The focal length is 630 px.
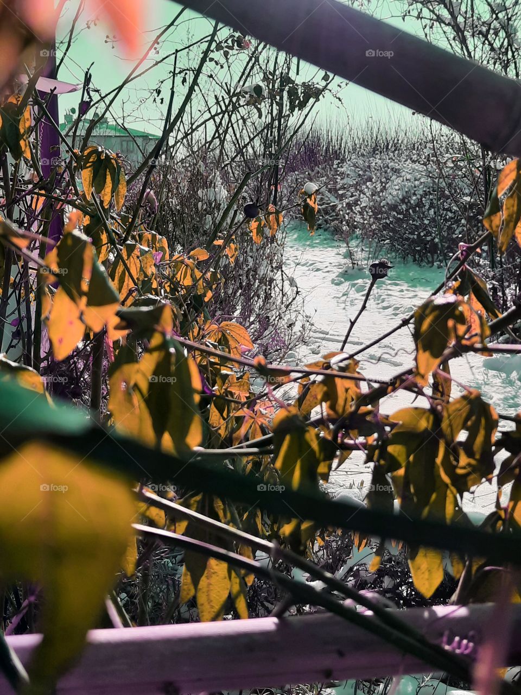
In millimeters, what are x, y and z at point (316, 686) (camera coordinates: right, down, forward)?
(136, 818, 1512)

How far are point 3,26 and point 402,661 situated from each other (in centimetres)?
35

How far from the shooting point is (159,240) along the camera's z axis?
123 cm

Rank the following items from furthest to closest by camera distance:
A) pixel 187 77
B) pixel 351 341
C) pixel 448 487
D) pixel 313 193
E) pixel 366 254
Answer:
pixel 366 254 > pixel 351 341 > pixel 187 77 > pixel 313 193 > pixel 448 487

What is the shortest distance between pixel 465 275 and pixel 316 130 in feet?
36.2

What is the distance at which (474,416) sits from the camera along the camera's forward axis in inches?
15.9

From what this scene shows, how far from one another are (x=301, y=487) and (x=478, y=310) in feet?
0.84

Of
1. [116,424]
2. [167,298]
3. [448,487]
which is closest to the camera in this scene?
[116,424]

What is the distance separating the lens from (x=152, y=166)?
1.28m

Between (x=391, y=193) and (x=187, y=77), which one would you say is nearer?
(x=187, y=77)

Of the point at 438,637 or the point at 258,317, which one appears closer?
the point at 438,637

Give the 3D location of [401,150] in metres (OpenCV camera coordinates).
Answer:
(2.33, -3.26, 10.34)

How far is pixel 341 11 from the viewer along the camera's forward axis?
9.6 inches

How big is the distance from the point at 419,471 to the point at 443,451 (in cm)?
2

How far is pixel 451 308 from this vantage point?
0.41 metres

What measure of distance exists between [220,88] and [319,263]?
3571 millimetres

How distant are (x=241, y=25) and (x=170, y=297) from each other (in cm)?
95

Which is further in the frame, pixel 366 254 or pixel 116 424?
pixel 366 254

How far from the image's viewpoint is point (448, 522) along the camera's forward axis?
0.43 meters

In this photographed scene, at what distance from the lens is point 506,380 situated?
381 centimetres

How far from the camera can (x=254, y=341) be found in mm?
3355

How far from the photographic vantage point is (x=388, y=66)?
0.25 meters

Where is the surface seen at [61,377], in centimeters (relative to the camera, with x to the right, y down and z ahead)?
(-38, 6, 119)
